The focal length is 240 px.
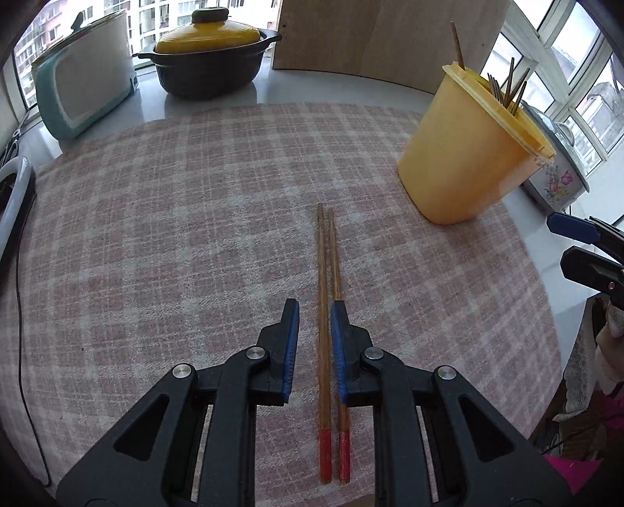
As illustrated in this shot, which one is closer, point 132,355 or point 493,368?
point 132,355

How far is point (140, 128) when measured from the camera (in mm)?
206

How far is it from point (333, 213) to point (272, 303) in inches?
3.68

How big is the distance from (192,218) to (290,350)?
141 millimetres

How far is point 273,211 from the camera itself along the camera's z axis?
0.194 metres

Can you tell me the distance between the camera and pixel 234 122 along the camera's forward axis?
0.236 meters

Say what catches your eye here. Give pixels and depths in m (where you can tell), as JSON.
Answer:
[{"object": "yellow lid", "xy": [208, 38]}, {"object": "checked cloth", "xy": [176, 218], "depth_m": 0.171}, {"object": "white floral cooker", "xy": [554, 175]}]

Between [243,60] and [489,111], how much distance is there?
0.269m

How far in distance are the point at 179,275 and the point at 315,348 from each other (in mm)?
110

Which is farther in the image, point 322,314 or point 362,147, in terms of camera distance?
point 362,147

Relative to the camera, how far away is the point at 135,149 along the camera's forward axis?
192 mm

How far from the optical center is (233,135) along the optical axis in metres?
0.225

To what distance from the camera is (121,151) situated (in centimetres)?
18.7

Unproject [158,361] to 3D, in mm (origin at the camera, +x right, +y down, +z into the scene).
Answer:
(-104, 78, 123)

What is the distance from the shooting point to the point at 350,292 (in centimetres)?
17.8

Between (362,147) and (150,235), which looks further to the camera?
(362,147)

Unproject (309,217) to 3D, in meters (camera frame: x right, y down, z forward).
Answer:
(-0.003, -0.024, 0.200)

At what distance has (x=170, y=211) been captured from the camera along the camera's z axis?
0.566 feet
